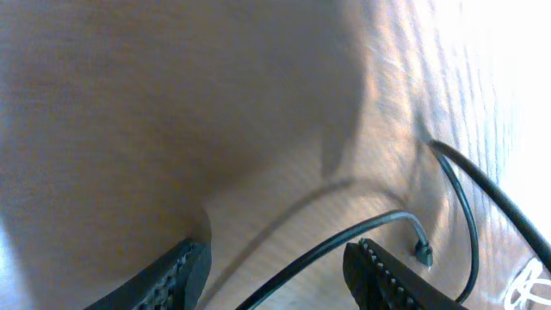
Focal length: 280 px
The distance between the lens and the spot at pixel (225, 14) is 77 millimeters.
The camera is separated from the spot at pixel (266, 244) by 114 millimeters.
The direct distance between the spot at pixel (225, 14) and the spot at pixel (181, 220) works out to 64 millimeters.
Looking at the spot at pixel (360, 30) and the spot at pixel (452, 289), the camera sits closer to the spot at pixel (360, 30).
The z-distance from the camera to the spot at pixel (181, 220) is 91 millimeters.
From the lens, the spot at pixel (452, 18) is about 132 millimeters away.
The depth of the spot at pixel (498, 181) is 241 millimeters.
